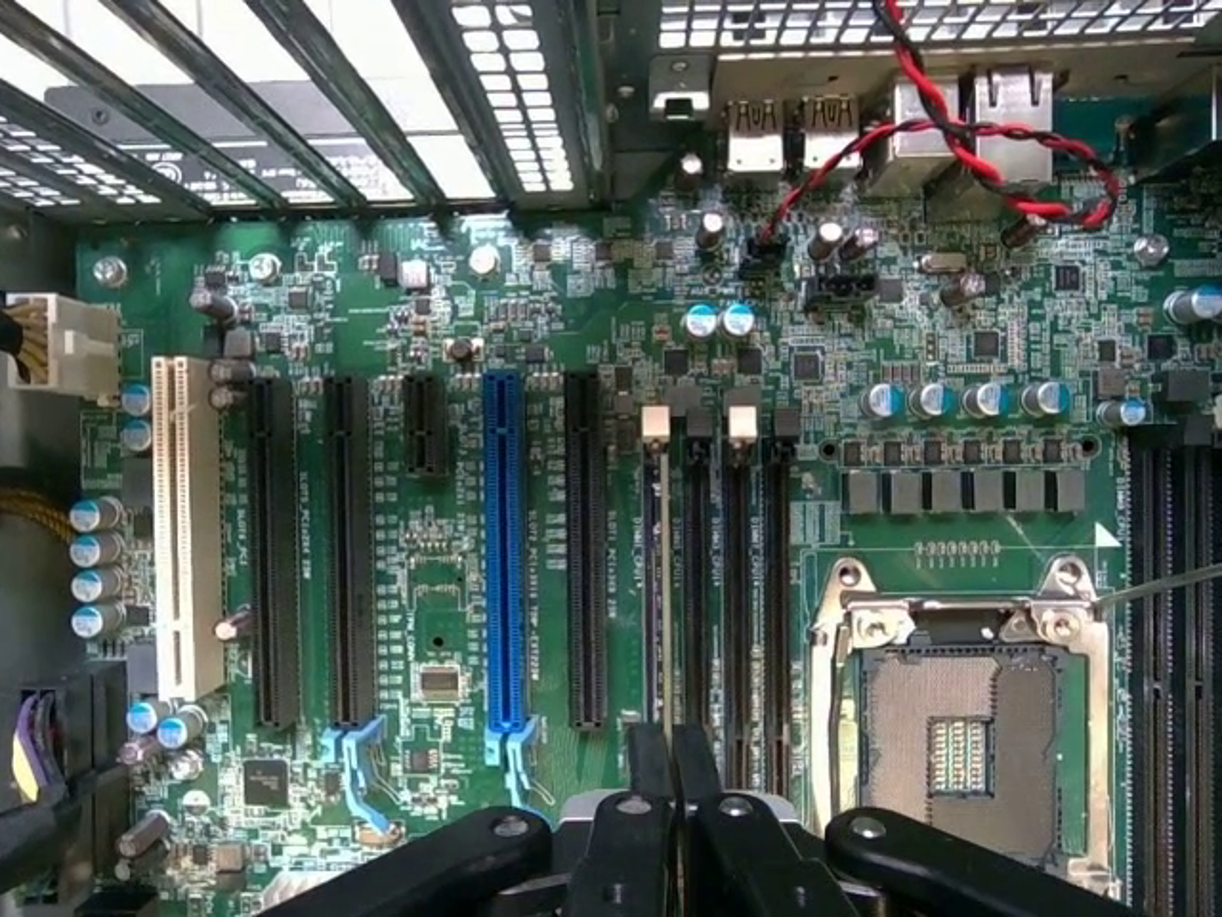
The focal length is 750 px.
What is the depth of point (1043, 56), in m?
0.157
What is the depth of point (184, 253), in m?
0.198
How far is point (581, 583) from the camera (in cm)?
19.4
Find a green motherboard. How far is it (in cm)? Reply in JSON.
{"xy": [694, 478], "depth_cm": 19.3}
